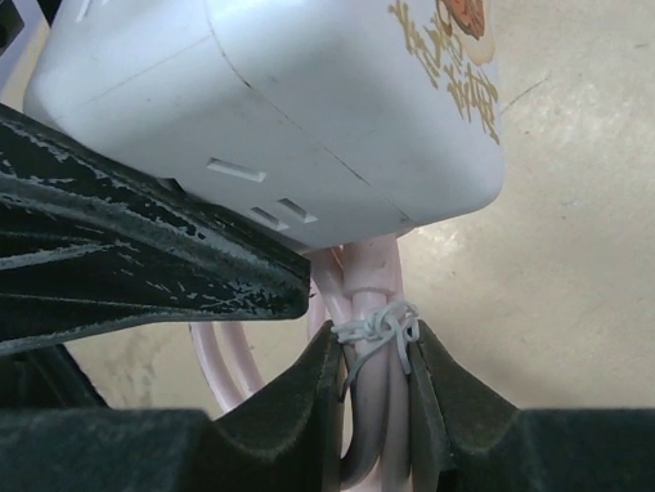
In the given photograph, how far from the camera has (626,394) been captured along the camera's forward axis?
20.3 cm

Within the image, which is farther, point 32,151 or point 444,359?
point 444,359

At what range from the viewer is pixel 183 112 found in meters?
0.07

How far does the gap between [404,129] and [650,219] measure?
0.599ft

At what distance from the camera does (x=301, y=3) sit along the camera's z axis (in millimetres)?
59

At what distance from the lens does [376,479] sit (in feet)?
0.41

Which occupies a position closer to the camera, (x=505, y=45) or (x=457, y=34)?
(x=457, y=34)

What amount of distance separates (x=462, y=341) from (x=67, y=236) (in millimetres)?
190

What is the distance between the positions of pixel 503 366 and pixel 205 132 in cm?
19.3

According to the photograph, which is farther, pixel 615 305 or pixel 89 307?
pixel 615 305

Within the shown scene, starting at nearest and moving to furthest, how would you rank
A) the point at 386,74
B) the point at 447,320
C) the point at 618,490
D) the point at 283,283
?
the point at 618,490 → the point at 386,74 → the point at 283,283 → the point at 447,320

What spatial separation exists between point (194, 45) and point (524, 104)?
8.70 inches

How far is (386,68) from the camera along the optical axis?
67mm

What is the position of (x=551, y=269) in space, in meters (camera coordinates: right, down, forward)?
(0.096, 0.010, 0.230)

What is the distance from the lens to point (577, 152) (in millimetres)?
235

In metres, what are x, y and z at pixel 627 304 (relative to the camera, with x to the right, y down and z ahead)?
(0.119, 0.023, 0.210)

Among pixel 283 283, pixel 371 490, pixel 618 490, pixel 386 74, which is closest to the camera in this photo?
pixel 618 490

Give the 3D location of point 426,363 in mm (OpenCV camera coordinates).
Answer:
(21, 24, 114)

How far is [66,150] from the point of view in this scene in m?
0.08

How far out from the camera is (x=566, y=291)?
0.736 feet

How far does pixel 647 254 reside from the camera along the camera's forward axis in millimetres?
210

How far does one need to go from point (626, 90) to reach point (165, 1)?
22.2cm
